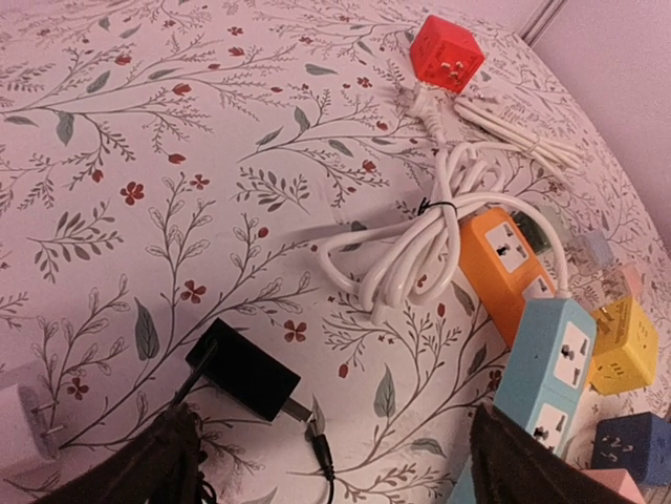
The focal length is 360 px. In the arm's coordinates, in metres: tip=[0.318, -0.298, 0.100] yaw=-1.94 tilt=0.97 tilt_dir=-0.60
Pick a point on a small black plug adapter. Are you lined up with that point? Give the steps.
Small black plug adapter: pixel (247, 378)
Going straight down, the gripper lands at: (277, 424)
Error right in the image ≈ -0.018 m
Error up in the image ≈ 0.022 m
Image right, in the arm's axes = (cos(yaw), sin(yaw)) = (cos(-1.94), sin(-1.94)) = (-0.361, -0.933)
Image up, in the arm's axes = (-sin(yaw), cos(yaw)) = (0.933, -0.361)
Move = error right × image right + error up × image up = -0.018 × (-0.361, -0.933) + 0.022 × (0.933, -0.361) = (0.027, 0.009) m
Target = tip + move = (0.318, -0.298) + (0.027, 0.009) = (0.345, -0.289) m
Distance to move = √(0.027² + 0.009²) = 0.028 m
Lined up (within 0.02 m)? 0.028 ≥ 0.02, so no
